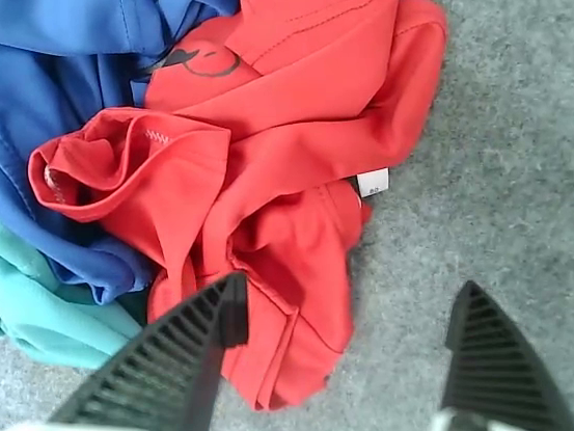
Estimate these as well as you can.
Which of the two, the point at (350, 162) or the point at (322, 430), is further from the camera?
the point at (322, 430)

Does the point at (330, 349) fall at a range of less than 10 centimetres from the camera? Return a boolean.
false

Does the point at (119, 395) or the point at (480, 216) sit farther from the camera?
the point at (480, 216)

